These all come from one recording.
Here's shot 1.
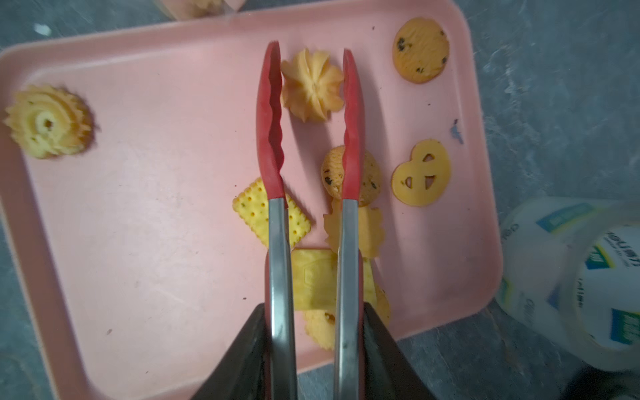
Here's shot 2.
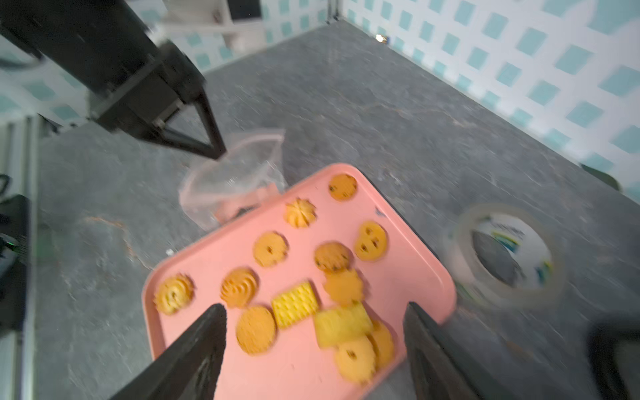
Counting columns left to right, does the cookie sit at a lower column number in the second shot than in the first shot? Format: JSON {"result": "yes"}
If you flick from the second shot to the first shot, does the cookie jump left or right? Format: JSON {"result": "right"}
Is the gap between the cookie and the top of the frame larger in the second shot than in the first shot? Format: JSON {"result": "yes"}
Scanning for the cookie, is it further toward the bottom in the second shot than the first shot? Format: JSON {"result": "yes"}
